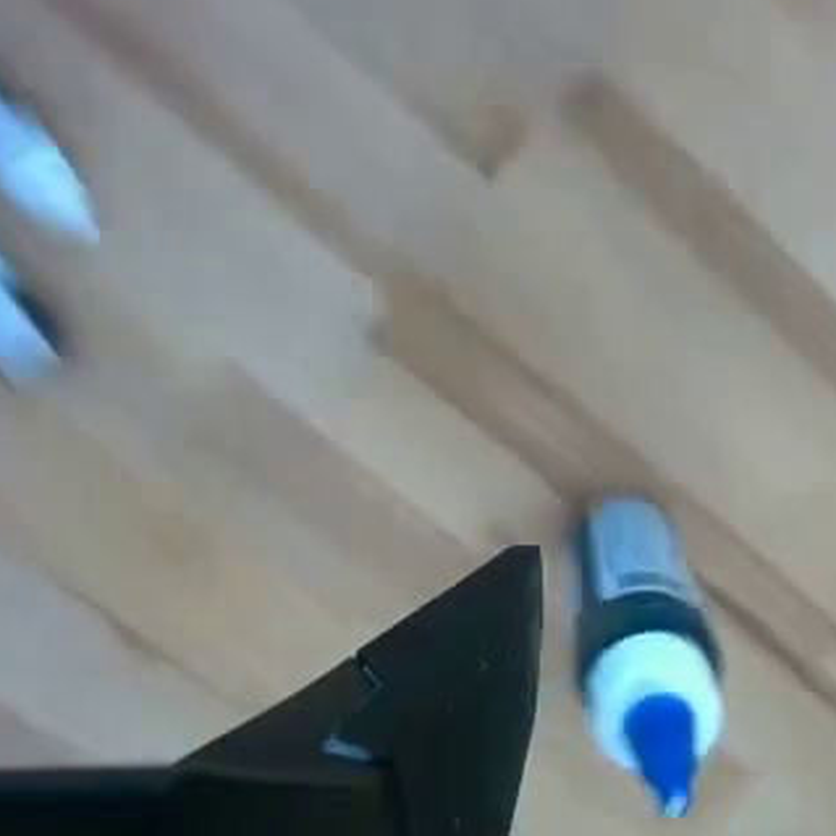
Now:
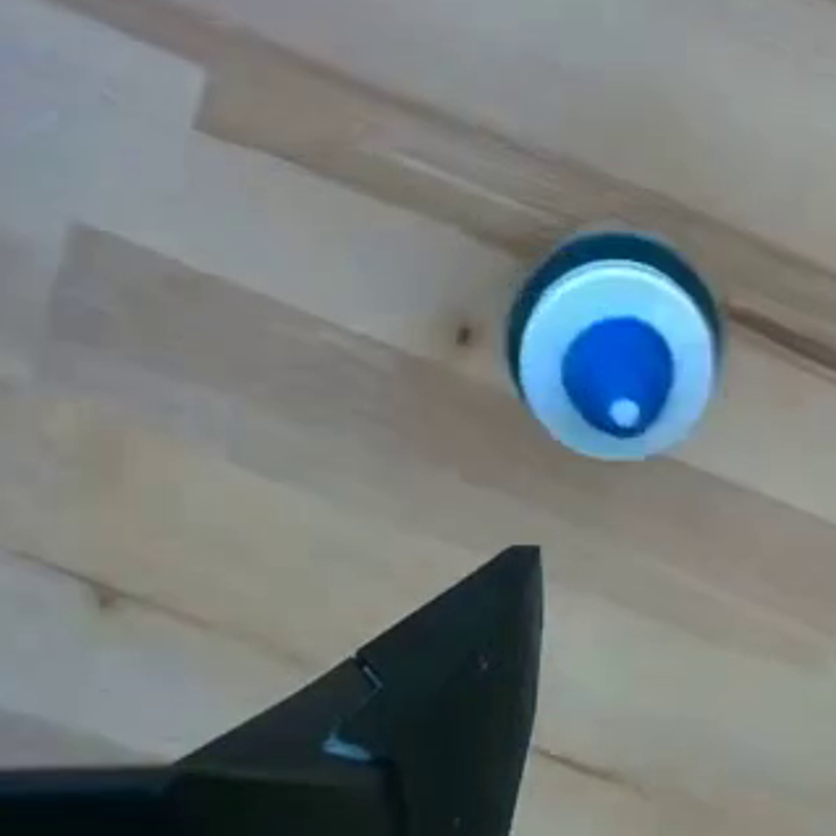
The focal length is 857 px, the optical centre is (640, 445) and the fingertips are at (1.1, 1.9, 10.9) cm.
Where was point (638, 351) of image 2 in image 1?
[674, 726]
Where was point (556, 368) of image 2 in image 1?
[620, 720]
